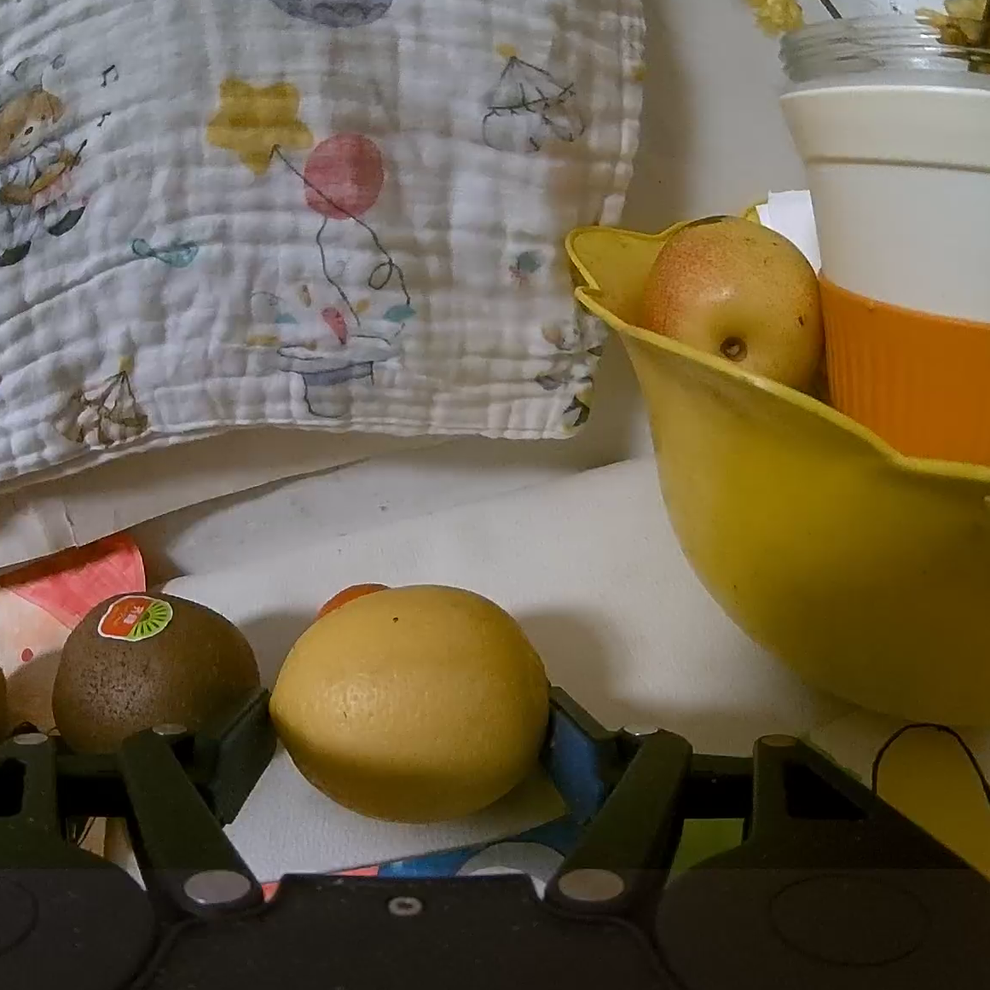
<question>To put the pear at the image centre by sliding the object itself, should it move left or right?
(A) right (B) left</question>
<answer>B</answer>
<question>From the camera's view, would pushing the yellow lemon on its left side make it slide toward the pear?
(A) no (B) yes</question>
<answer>B</answer>
